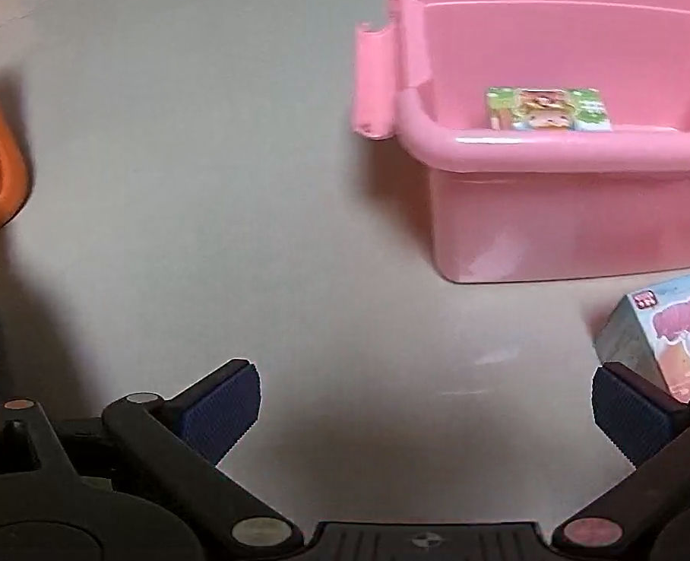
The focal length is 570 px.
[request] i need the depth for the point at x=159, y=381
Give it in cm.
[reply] 36.6
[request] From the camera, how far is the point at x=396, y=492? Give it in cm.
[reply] 31.4
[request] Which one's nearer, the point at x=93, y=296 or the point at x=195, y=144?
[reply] point at x=93, y=296
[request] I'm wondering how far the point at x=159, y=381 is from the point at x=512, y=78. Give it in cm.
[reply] 33.6
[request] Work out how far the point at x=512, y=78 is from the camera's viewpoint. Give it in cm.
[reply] 39.3
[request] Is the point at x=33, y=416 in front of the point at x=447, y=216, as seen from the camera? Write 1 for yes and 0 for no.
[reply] 1
